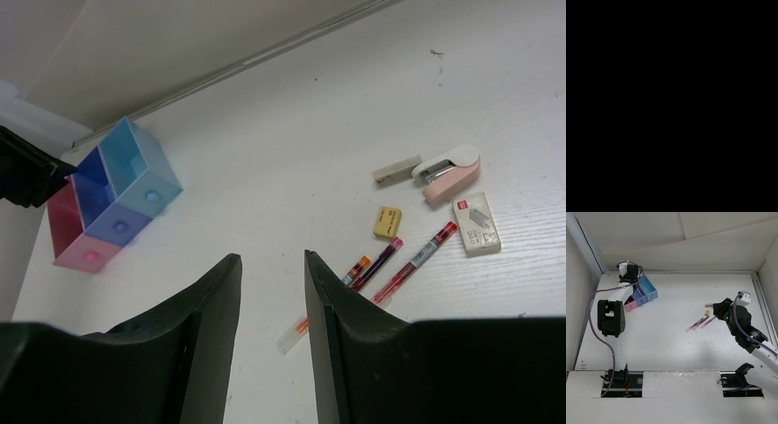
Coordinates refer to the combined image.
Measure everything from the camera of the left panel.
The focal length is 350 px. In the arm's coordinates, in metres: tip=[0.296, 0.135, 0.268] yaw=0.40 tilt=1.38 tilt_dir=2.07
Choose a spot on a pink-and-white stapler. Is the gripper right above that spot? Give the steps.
Pink-and-white stapler: at (447, 171)
Spot straight below the gripper: (402, 335)
Offset right in the picture: about 0.076 m
Offset up in the picture: about 0.151 m
Picture right, in the arm's axes = (cos(yaw), sin(yaw)) = (cos(0.40), sin(0.40)) = (0.921, 0.389)
Picture up, in the arm's axes = (-sin(yaw), cos(yaw)) = (-0.389, 0.921)
Move = offset right * picture right + offset up * picture up = 0.076 * (0.921, 0.389) + 0.151 * (-0.389, 0.921) = (0.011, 0.169) m
Target = tip + move = (0.296, 0.135) + (0.011, 0.169) = (0.307, 0.304) m
Length of the move = sqrt(0.011^2 + 0.169^2) = 0.169 m
Lined up (within 0.02 m)? 0.169 >= 0.02, so no
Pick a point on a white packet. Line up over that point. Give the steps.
White packet: at (477, 225)
Spot straight below the gripper: (402, 335)
Offset right in the picture: about 0.089 m
Offset up in the picture: about 0.089 m
Picture right, in the arm's axes = (cos(yaw), sin(yaw)) = (cos(0.40), sin(0.40)) = (0.921, 0.389)
Picture up, in the arm's axes = (-sin(yaw), cos(yaw)) = (-0.389, 0.921)
Move = offset right * picture right + offset up * picture up = 0.089 * (0.921, 0.389) + 0.089 * (-0.389, 0.921) = (0.047, 0.117) m
Target = tip + move = (0.296, 0.135) + (0.047, 0.117) = (0.343, 0.252) m
Length of the move = sqrt(0.047^2 + 0.117^2) = 0.126 m
Lined up before the move (within 0.02 m)? 0.126 >= 0.02, so no
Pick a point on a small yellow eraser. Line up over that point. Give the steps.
Small yellow eraser: at (386, 221)
Spot straight below the gripper: (402, 335)
Offset right in the picture: about 0.006 m, ignoring height (the point only appears left of the landing spot because of the viewpoint)
Offset up in the picture: about 0.114 m
Picture right, in the arm's axes = (cos(yaw), sin(yaw)) = (cos(0.40), sin(0.40)) = (0.921, 0.389)
Picture up, in the arm's axes = (-sin(yaw), cos(yaw)) = (-0.389, 0.921)
Move = offset right * picture right + offset up * picture up = 0.006 * (0.921, 0.389) + 0.114 * (-0.389, 0.921) = (-0.039, 0.107) m
Target = tip + move = (0.296, 0.135) + (-0.039, 0.107) = (0.257, 0.242) m
Length of the move = sqrt((-0.039)^2 + 0.107^2) = 0.114 m
Lined up before the move (within 0.02 m)? 0.114 >= 0.02, so no
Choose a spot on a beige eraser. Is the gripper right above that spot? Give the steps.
Beige eraser: at (398, 169)
Spot straight below the gripper: (402, 335)
Offset right in the picture: about 0.030 m
Offset up in the picture: about 0.170 m
Picture right, in the arm's axes = (cos(yaw), sin(yaw)) = (cos(0.40), sin(0.40)) = (0.921, 0.389)
Picture up, in the arm's axes = (-sin(yaw), cos(yaw)) = (-0.389, 0.921)
Move = offset right * picture right + offset up * picture up = 0.030 * (0.921, 0.389) + 0.170 * (-0.389, 0.921) = (-0.039, 0.168) m
Target = tip + move = (0.296, 0.135) + (-0.039, 0.168) = (0.257, 0.303) m
Length of the move = sqrt((-0.039)^2 + 0.168^2) = 0.172 m
Lined up (within 0.02 m)? 0.172 >= 0.02, so no
